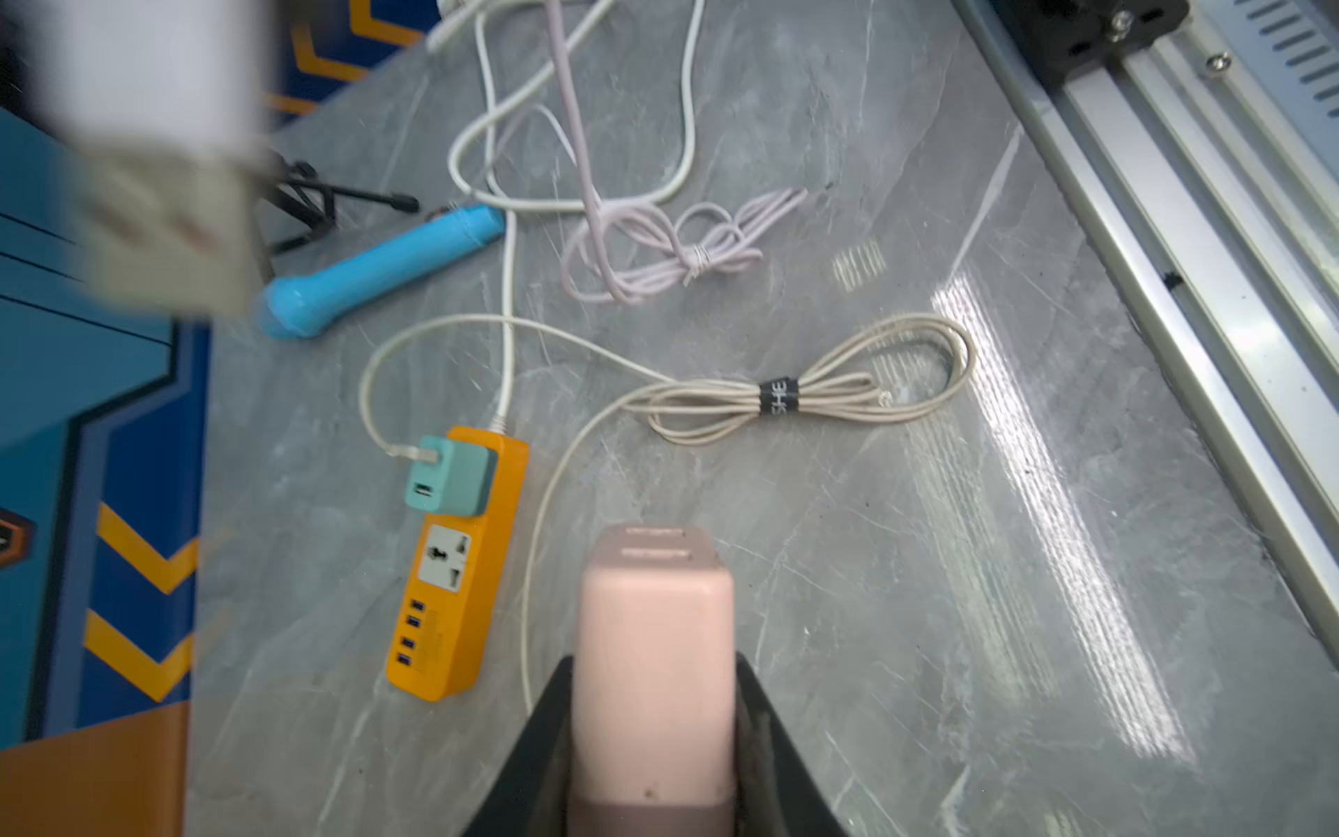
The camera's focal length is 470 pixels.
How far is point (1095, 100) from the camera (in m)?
0.268
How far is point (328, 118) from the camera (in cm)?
50.5
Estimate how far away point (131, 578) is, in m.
0.408
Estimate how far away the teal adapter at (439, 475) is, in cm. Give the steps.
True size ≈ 4.6 cm
Edges: (411, 470), (490, 486)
Size in the image = √((490 - 411)² + (486 - 470)²) = 81 px
Depth = focal length · true size / size in the image = 470 · 4.6 / 81 = 26.7 cm
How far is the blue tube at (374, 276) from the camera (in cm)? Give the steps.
True size ≈ 22.7 cm
Edges: (258, 321), (504, 228)
Size in the image = √((504 - 258)² + (321 - 228)²) = 263 px
Depth = focal length · true size / size in the image = 470 · 22.7 / 263 = 40.6 cm
